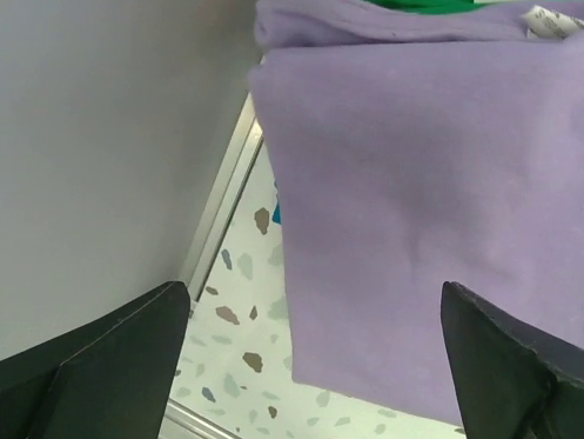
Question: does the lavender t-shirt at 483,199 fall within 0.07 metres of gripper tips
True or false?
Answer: False

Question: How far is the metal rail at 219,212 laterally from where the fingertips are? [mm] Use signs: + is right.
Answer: -76

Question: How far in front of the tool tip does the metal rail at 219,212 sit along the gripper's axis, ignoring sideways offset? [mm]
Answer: 141

